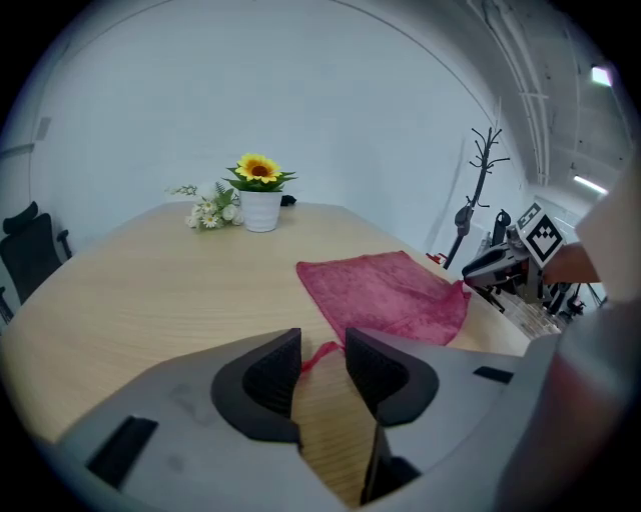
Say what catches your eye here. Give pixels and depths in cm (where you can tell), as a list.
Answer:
- black office chair (24, 249)
- black coat stand (481, 189)
- white pot (260, 195): 29.9 cm

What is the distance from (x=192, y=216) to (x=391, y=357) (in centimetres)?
45.5

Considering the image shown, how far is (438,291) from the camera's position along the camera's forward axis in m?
0.23

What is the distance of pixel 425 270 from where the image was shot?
0.984ft

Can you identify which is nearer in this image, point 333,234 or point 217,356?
point 217,356

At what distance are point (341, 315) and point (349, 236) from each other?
11.32 inches

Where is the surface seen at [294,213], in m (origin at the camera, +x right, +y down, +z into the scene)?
(-0.110, -0.160, 0.565)

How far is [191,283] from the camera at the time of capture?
16.7 centimetres

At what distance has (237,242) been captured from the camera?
29.2 cm

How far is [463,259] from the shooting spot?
134.7cm

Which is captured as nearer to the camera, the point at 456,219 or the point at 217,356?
the point at 217,356

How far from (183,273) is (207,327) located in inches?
4.66

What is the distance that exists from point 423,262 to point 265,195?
408 millimetres

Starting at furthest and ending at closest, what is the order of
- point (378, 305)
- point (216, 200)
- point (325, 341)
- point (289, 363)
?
1. point (216, 200)
2. point (378, 305)
3. point (325, 341)
4. point (289, 363)

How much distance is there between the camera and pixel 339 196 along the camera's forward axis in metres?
0.86

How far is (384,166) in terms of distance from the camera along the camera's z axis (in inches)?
33.16

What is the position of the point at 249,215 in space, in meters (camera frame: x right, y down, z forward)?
(-0.171, -0.092, 0.325)

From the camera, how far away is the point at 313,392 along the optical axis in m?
0.09
